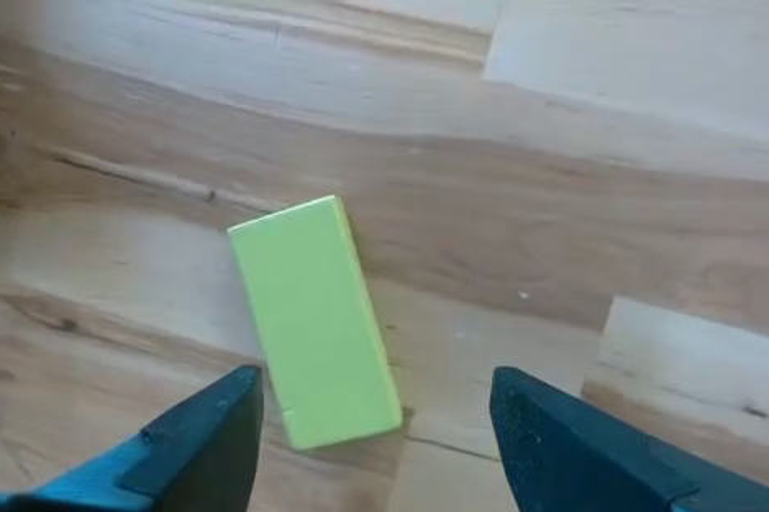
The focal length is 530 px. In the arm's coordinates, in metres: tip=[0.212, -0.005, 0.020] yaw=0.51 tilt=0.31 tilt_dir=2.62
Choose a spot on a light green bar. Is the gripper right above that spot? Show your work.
Light green bar: at (313, 322)
Spot straight below the gripper: (395, 364)
Offset right in the picture ≈ -0.020 m
Offset up in the picture ≈ 0.011 m
Picture right, in the arm's axes = (cos(yaw), sin(yaw)) = (cos(0.51), sin(0.51)) = (0.873, 0.488)
Picture up, in the arm's axes = (-sin(yaw), cos(yaw)) = (-0.488, 0.873)
Move = offset right × picture right + offset up × picture up = -0.020 × (0.873, 0.488) + 0.011 × (-0.488, 0.873) = (-0.023, 0.000) m
Target = tip + move = (0.212, -0.005) + (-0.023, 0.000) = (0.189, -0.005) m
Length of the move = √((-0.023)² + 0.000²) = 0.023 m
Lined up (within 0.02 m)? 0.023 ≥ 0.02, so no
